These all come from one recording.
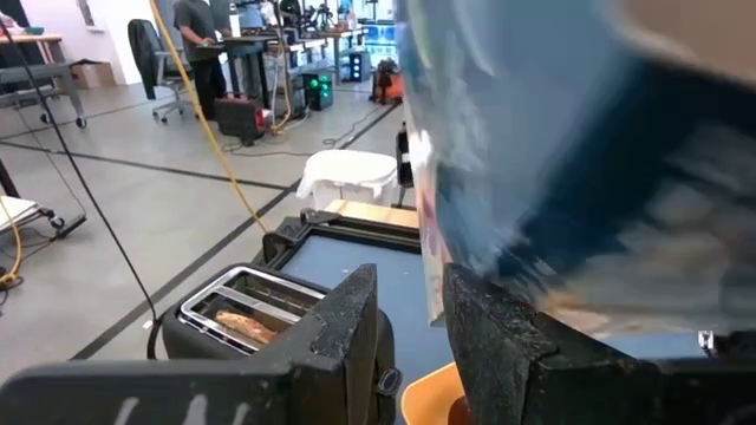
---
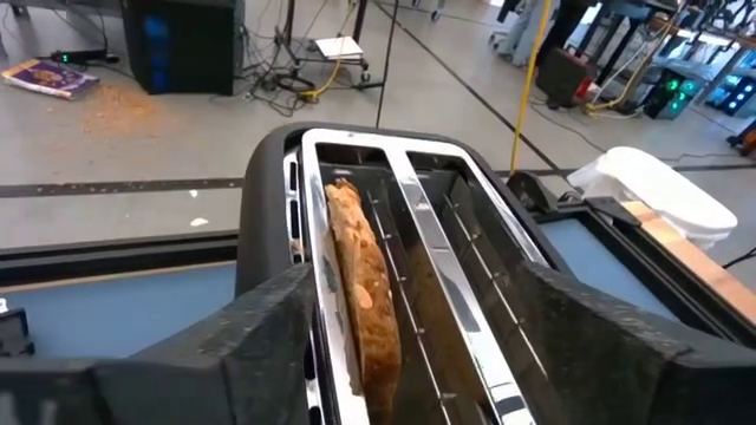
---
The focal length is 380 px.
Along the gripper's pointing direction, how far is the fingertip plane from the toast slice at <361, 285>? About 5 millimetres.
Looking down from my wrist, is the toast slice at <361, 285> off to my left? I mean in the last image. Yep.
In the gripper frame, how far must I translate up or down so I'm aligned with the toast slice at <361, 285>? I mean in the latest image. Move 4 millimetres down.
